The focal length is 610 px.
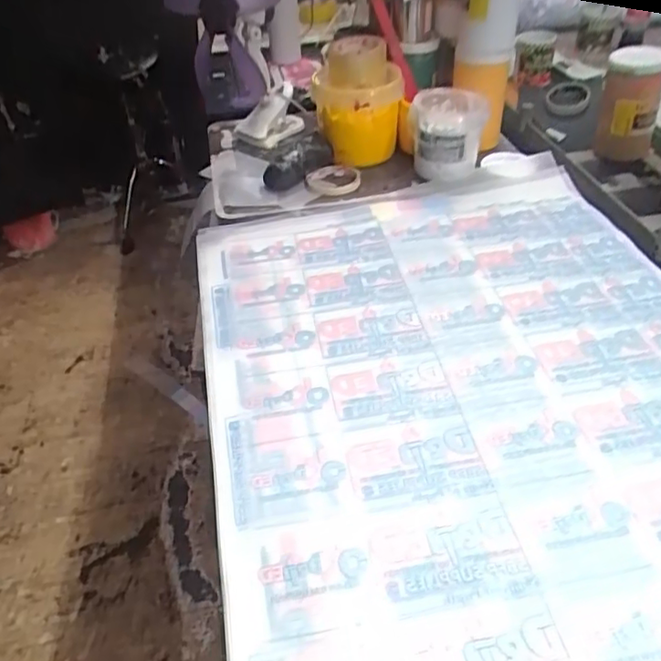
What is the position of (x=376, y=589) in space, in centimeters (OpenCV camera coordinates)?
(3.9, 21.7, 50.9)

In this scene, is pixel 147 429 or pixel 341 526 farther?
pixel 147 429

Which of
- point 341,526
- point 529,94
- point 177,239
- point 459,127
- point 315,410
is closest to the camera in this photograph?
point 341,526

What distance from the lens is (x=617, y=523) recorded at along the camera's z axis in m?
0.544

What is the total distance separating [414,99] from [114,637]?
4.011 ft

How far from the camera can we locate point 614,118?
108.0cm

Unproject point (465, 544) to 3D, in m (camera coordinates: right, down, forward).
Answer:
(0.118, 0.188, 0.533)

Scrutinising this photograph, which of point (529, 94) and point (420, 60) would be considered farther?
point (529, 94)

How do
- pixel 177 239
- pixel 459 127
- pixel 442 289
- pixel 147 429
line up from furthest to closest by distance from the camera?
pixel 177 239 > pixel 147 429 > pixel 459 127 > pixel 442 289

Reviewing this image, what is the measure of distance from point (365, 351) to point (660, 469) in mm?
331

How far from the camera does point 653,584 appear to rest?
50.1 centimetres

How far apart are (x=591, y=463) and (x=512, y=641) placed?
0.202 metres

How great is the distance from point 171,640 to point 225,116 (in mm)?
1154

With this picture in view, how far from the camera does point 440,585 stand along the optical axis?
20.04 inches

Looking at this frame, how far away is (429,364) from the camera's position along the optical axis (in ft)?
2.327

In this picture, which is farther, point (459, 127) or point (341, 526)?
point (459, 127)

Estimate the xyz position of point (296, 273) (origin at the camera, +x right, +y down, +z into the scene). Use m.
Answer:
(-0.049, -0.081, 0.865)

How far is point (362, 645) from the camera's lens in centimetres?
47.6

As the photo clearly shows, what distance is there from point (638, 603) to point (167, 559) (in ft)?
3.787

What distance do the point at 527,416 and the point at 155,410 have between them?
4.497 feet

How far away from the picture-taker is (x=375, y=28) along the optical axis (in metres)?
1.100

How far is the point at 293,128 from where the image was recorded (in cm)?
132.0

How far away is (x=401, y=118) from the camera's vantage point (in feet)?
3.536
